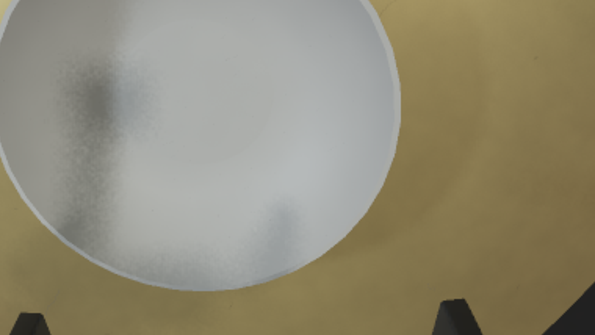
What distance separates the bowl located at x=194, y=100 from the camera? Reply in plain English.
Around 24.8 centimeters.
For this image, is the surface at x=25, y=52 less than 50 centimeters away from the camera?
Yes
the depth at the surface at x=530, y=188? Reply in plain English.
29.1 centimeters, roughly.
What's the depth of the surface at x=204, y=171 in this frame? Reply in plain English.
Maybe 26.7 centimeters.
From the camera, how far is the surface at x=334, y=185? Reply in plain English.
Looks like 25.0 centimeters.
